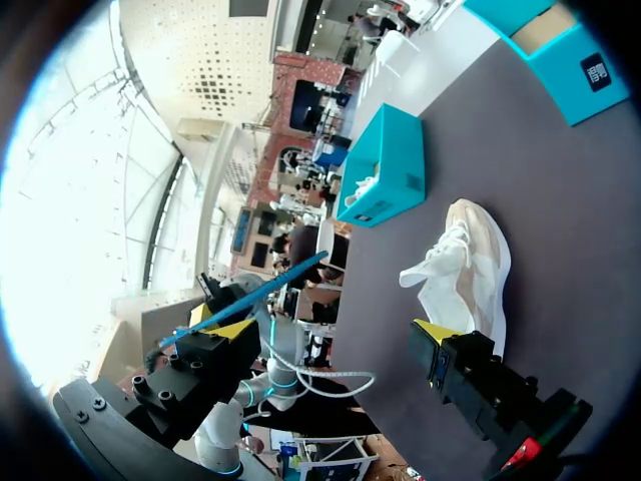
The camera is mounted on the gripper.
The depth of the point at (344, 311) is 0.92 meters.
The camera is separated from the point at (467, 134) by 0.36 meters.
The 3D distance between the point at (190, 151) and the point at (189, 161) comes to 0.43 meters.
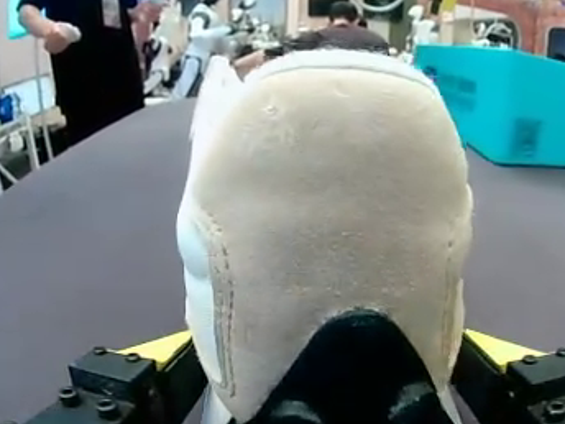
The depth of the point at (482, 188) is 0.29 meters.
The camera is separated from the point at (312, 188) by 0.06 meters.
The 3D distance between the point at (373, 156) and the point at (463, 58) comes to 0.48 meters.
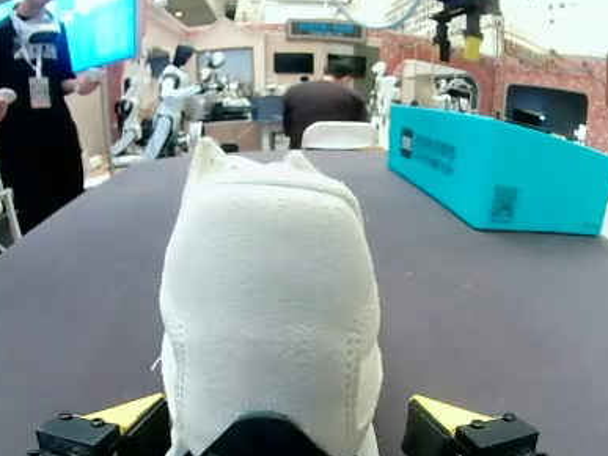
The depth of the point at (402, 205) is 0.46 meters.
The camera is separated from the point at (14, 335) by 0.18 meters.
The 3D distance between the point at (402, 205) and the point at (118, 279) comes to 0.37 meters.
